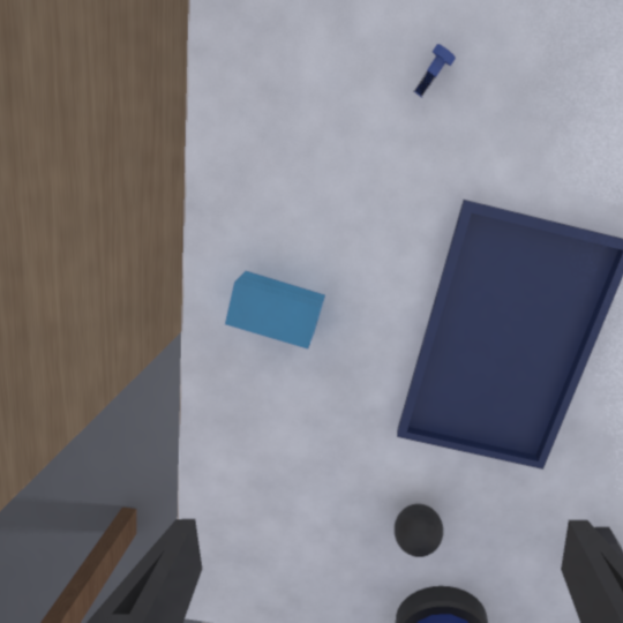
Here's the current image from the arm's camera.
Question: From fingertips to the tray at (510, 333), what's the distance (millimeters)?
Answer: About 305 mm straight-line.

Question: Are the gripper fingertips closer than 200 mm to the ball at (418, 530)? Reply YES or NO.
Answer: NO

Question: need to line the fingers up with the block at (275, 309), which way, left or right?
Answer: Going by the photo, left.

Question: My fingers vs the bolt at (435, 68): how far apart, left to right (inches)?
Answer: Something like 1.4 in right.

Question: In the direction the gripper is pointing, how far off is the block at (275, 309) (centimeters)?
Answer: Around 26.1 cm to go.

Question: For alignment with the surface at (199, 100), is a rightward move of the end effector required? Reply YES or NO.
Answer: NO

